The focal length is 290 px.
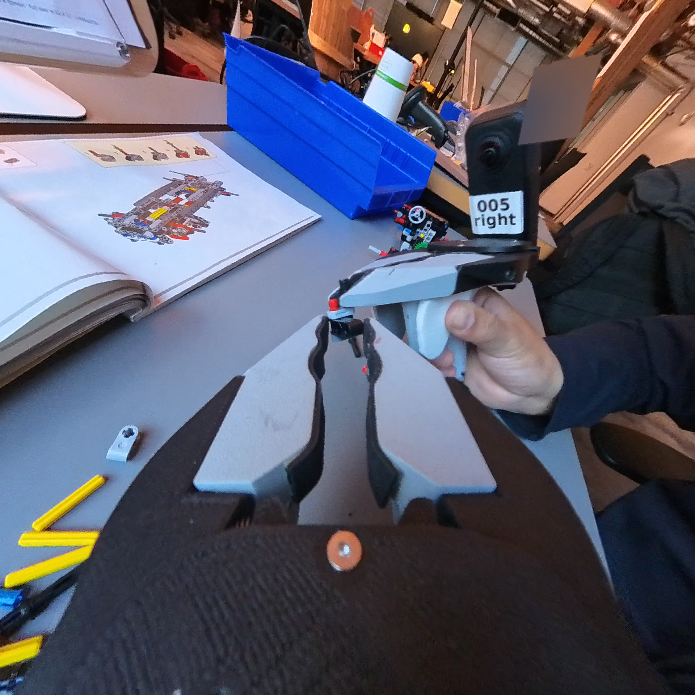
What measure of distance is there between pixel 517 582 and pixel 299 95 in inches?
19.38

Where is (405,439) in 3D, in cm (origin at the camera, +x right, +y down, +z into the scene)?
(1.5, 2.3, 7.4)

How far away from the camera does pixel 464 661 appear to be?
0.128ft

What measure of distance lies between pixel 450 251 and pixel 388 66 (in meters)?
0.57

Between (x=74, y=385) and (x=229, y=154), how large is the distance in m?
0.38

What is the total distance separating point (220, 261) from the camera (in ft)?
0.80

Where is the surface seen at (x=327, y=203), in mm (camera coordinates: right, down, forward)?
(-30, -212, 429)

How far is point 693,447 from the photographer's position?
800 millimetres

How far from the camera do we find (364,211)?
1.407 ft

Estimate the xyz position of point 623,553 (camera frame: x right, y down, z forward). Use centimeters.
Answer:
(22.2, 16.6, 23.5)

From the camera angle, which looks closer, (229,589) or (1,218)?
(229,589)

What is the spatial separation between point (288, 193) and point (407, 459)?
1.346 ft

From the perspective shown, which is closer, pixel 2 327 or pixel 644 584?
pixel 2 327

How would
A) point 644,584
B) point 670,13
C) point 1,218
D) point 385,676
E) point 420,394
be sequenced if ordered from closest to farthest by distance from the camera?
point 385,676 → point 420,394 → point 1,218 → point 644,584 → point 670,13

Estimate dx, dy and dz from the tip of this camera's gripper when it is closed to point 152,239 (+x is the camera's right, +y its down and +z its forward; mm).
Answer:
(-153, -70, 77)

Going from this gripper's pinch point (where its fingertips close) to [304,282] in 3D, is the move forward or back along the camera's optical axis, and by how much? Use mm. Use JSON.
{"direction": "forward", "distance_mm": 131}

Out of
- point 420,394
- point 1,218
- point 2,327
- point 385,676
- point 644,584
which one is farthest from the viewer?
point 644,584

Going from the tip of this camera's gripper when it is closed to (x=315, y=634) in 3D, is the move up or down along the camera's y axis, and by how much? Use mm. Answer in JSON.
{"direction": "down", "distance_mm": 55}

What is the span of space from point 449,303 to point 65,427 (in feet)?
0.68

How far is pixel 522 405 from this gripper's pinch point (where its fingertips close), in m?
0.17

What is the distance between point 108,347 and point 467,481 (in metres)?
0.20

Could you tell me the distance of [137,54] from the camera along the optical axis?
29.4 cm

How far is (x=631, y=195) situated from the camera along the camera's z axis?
993 millimetres

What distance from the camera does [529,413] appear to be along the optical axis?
243 mm

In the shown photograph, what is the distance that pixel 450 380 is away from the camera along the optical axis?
0.306ft

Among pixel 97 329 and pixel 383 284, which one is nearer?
pixel 383 284

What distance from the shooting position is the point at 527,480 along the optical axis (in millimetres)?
65
